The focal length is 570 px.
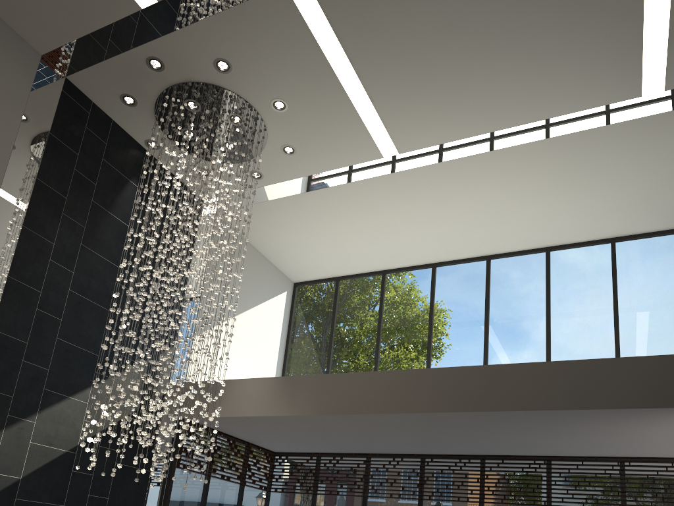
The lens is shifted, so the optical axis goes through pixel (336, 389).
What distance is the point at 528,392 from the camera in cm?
558

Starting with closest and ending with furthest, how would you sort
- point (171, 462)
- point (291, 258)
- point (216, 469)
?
point (171, 462) < point (216, 469) < point (291, 258)

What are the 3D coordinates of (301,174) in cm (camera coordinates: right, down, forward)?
(-47, -278, 737)

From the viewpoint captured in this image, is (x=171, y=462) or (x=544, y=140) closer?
(x=544, y=140)

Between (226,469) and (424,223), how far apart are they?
456 cm

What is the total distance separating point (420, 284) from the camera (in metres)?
9.20

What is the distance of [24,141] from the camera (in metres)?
5.71

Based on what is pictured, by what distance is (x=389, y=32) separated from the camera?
5.26m

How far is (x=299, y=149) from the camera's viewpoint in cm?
690

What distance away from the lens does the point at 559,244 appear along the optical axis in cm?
832

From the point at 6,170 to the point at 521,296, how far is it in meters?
6.64

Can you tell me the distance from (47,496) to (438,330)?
5.80 m

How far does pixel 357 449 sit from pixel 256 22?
212 inches

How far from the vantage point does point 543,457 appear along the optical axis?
7544mm

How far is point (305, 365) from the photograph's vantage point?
9.73 meters

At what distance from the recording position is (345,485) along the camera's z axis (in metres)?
8.67

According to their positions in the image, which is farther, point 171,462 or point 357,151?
point 171,462

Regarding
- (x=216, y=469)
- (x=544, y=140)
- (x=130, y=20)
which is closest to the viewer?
(x=130, y=20)

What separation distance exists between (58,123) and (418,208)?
14.7 feet

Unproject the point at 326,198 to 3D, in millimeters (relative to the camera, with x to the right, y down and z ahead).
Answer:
(-149, -2622, 7804)

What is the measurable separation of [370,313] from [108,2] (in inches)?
216

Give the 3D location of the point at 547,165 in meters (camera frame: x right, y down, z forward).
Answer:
(2.51, -2.66, 6.74)

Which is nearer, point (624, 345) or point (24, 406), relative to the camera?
point (24, 406)
